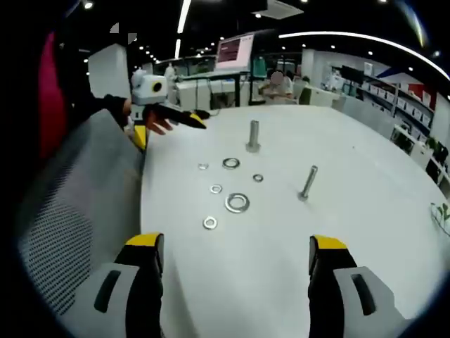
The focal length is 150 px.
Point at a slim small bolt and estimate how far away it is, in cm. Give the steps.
Position in the image: (252, 147)
Edge pixels: (253, 120), (253, 152)
Span in pixels = 152 - 120 = 32 px
True span ≈ 6.9 cm
Depth = focal length * true span / span in pixels = 150 * 6.9 / 32 = 32.3 cm
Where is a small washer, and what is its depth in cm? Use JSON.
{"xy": [209, 223], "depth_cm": 18.6}
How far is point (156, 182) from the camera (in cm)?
25.0
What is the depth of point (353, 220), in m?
0.169
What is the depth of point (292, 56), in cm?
304.3
